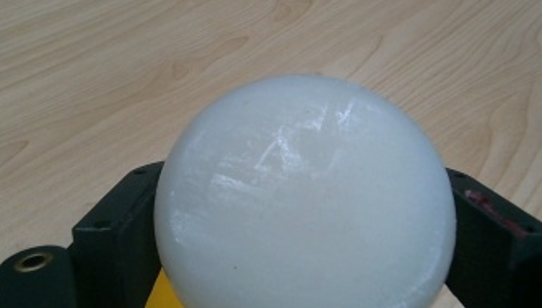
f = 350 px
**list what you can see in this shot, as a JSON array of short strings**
["white ball", "black gripper jaws", "yellow piece", "wood-grain surface"]

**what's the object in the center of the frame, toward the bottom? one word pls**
Ball

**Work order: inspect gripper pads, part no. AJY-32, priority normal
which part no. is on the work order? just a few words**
Part no. AJY-32

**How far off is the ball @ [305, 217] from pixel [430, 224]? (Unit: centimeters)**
2.4

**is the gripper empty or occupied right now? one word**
Occupied

